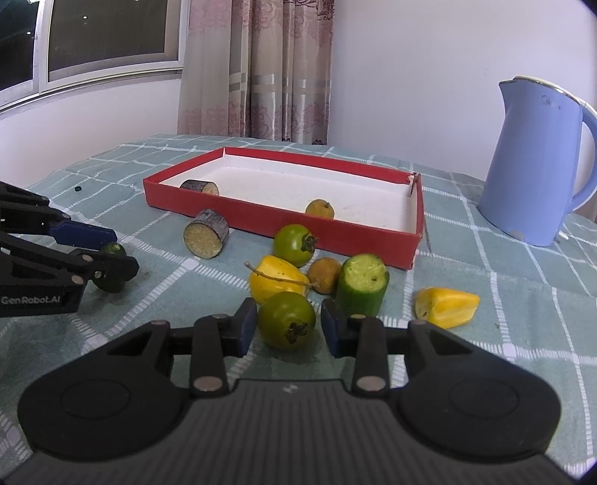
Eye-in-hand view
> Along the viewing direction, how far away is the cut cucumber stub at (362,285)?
0.167 meters
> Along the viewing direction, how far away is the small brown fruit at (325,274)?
0.194 meters
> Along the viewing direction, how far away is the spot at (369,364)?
0.065 meters
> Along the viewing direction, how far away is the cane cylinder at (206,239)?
0.228 meters
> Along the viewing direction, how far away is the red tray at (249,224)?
0.266 meters
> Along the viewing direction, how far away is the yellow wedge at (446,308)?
0.160 meters
